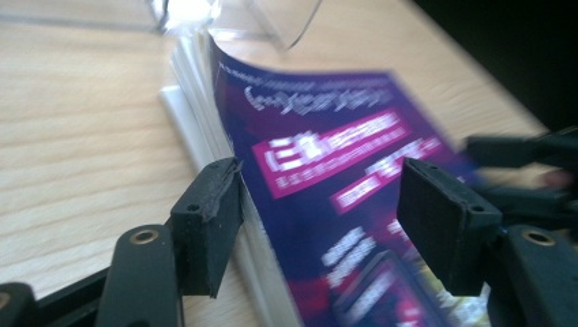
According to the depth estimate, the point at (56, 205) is 10.2 cm from the camera.
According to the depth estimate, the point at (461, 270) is 7.1 cm from the camera.
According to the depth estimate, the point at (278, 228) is 11.5 cm from the camera.
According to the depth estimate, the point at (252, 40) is 20.9 cm from the camera.
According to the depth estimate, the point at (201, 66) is 13.3 cm from the camera.
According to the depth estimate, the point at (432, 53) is 34.4 cm from the camera.
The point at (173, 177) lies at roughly 12.6 cm from the camera.
